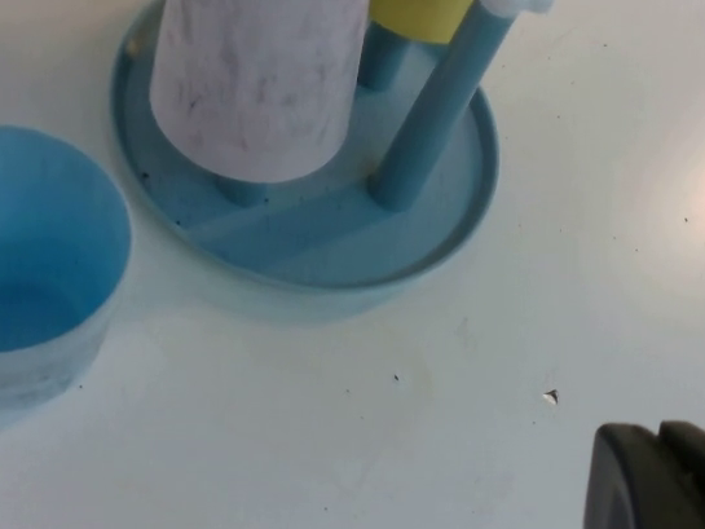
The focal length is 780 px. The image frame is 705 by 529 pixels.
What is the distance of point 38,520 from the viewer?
0.298 metres

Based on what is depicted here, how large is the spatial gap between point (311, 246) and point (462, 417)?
4.25 inches

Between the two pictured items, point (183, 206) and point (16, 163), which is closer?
point (16, 163)

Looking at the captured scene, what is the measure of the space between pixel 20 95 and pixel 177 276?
126 mm

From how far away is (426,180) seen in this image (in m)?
0.382

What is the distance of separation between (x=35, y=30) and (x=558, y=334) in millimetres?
309

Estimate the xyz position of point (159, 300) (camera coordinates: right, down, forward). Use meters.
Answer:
(-0.087, 0.016, 0.351)

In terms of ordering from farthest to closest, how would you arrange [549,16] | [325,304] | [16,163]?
1. [549,16]
2. [325,304]
3. [16,163]

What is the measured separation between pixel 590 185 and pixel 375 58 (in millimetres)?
135

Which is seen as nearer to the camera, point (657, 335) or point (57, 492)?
point (57, 492)

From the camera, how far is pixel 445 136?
1.161 ft

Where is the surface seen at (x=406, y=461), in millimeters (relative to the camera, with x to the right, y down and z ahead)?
(24, 85, 337)

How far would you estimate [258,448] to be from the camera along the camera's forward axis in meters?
0.327

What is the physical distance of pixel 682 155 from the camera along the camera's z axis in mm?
453

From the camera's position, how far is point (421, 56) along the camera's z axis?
449 mm

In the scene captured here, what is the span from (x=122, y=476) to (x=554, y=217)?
24.9 centimetres

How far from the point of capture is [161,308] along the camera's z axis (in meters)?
0.350

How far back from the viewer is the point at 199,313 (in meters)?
0.352

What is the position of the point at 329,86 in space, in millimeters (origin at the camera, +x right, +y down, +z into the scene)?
(-9, -65, 287)

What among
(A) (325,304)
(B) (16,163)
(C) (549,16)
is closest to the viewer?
(B) (16,163)

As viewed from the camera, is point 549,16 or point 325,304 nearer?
point 325,304

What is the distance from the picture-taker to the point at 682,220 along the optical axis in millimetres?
430
